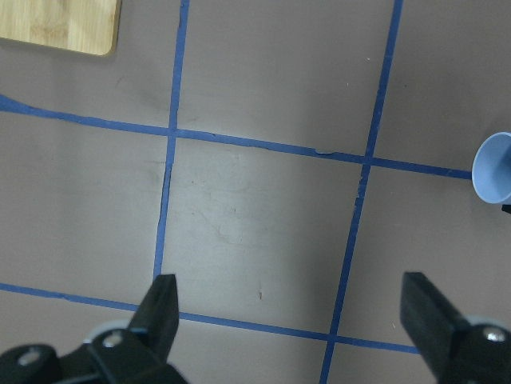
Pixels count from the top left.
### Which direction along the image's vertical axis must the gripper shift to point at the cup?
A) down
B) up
B

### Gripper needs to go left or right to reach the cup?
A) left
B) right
B

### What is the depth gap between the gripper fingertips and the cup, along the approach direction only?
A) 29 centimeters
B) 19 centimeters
A

